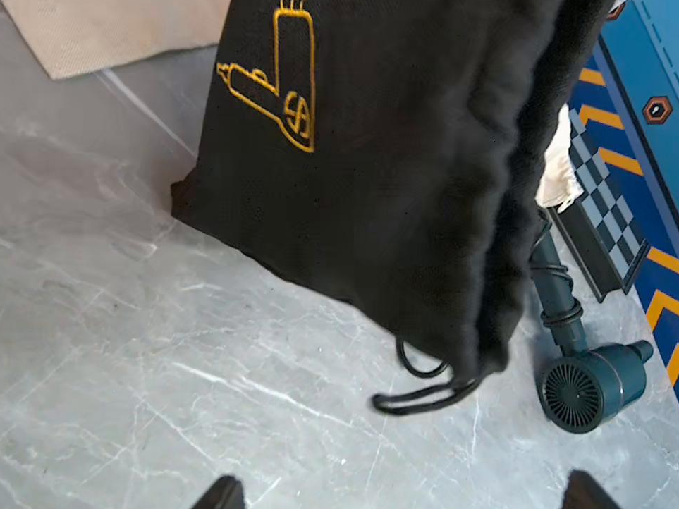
### Would you say the surface at (60, 468) lies more than 10 cm from where the camera is? Reply YES or NO.
YES

### Work out how far the surface at (72, 123) is from the camera's viewpoint. Answer in centimeters. Tell me briefly.
30.4 cm, roughly.

### Does the camera see the surface at (312, 394) from a shorter distance than the surface at (672, 3)? Reply YES or NO.
YES

### i need the depth for the surface at (157, 370)
Answer in centimeters. Answer in a sentence.
The surface at (157, 370) sits about 28.5 cm away.

### What's the camera depth reading for the surface at (357, 372)? Answer in centimeters. Answer in a sentence.
I'd estimate 35.4 cm.

### If I'm looking through this camera, how far away is the surface at (27, 46)? Answer in centimeters. Answer in a sentence.
I'd estimate 30.4 cm.

